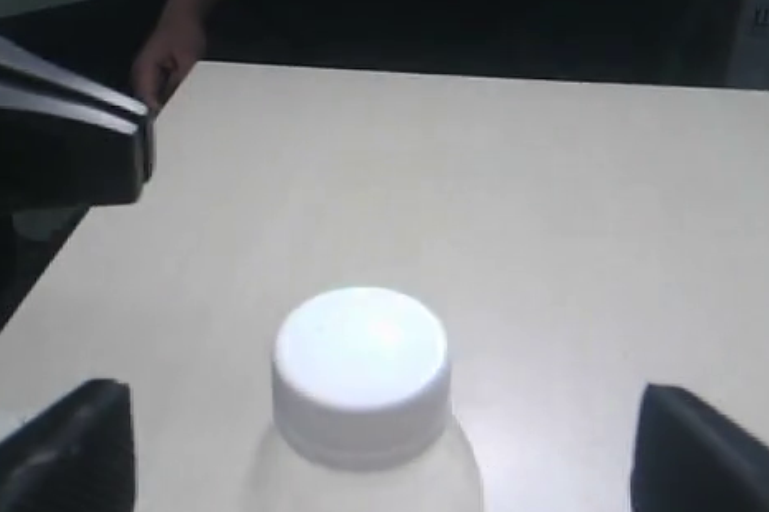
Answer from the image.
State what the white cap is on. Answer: A bottle
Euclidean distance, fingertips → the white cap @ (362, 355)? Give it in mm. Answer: 51 mm
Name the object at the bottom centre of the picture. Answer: A bottle with a white cap
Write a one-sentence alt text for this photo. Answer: A bottle with a white cap stands between dark gripper fingers in front of a pale tabletop.
